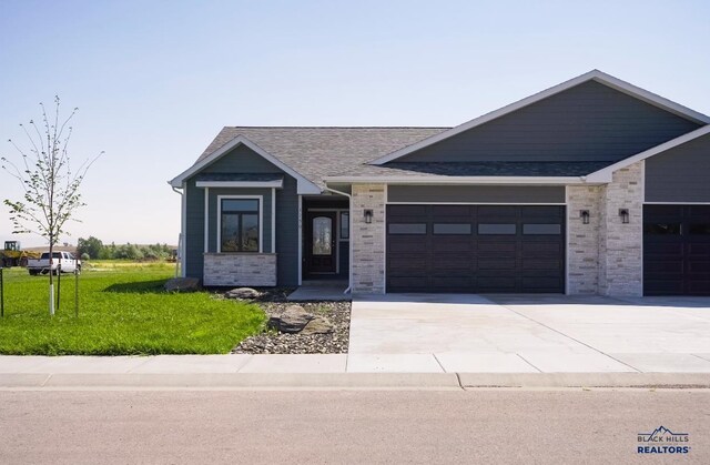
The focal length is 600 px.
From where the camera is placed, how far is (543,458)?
4.80m

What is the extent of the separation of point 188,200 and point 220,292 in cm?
331

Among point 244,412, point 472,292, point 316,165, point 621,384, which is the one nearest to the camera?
point 244,412

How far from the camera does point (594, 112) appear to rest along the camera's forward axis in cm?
1770

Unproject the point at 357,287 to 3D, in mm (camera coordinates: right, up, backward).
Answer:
(77, -1549, -16656)

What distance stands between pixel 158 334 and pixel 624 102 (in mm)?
14826

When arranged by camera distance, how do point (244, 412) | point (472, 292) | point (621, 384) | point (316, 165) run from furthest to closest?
point (316, 165) → point (472, 292) → point (621, 384) → point (244, 412)

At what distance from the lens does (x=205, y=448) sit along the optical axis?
505cm

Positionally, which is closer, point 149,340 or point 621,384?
point 621,384

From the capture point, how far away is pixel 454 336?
10.2 metres

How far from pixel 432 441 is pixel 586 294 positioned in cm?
1276

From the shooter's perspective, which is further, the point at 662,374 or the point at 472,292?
the point at 472,292

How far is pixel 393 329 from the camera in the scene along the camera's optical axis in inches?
430

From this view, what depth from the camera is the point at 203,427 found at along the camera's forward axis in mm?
5605

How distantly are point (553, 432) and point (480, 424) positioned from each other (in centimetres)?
65

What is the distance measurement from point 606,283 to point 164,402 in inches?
519

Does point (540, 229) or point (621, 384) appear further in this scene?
point (540, 229)

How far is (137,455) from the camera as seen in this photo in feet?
16.1

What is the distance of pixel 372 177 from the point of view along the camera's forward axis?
1595cm

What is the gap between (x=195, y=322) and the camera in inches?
447

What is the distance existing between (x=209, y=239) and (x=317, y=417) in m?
13.4

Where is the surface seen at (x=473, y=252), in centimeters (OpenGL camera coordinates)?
(330, -56, -1664)

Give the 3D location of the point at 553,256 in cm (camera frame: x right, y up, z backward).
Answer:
(554, -68, -1669)
